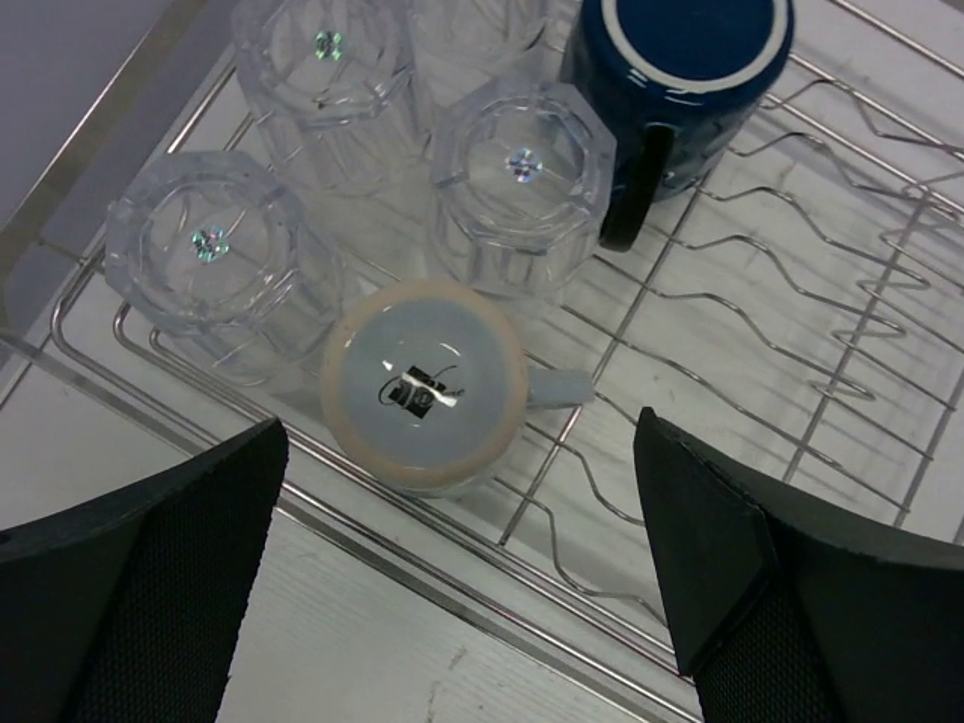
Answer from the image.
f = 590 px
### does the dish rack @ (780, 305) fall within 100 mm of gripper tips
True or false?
False.

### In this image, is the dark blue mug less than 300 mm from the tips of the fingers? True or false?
True.

